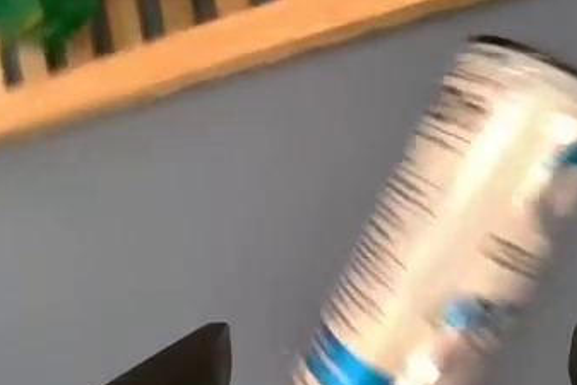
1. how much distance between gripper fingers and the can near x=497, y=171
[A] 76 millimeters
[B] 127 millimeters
A
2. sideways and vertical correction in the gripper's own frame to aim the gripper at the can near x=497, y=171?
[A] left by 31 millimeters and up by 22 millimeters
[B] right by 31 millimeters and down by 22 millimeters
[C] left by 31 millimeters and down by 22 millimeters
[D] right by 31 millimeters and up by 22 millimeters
D
